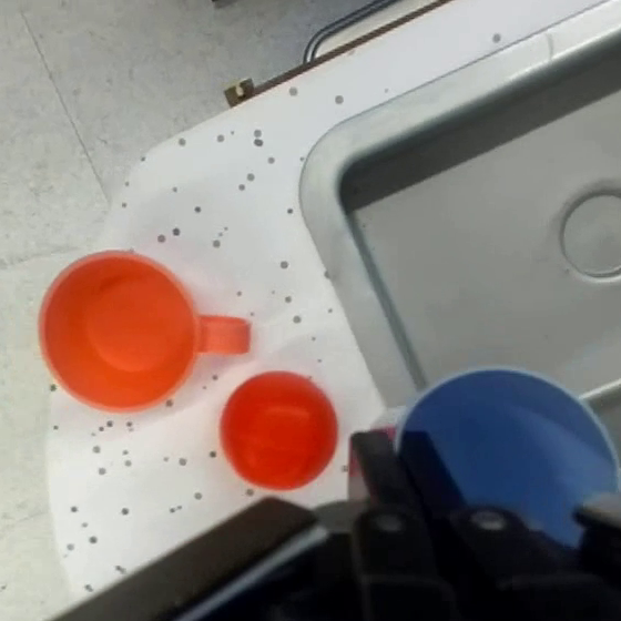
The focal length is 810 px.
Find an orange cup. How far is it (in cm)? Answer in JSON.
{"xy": [123, 328], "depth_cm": 33.0}
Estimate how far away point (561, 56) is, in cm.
30.7
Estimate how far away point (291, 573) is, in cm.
11.2
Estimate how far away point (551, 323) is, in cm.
38.3
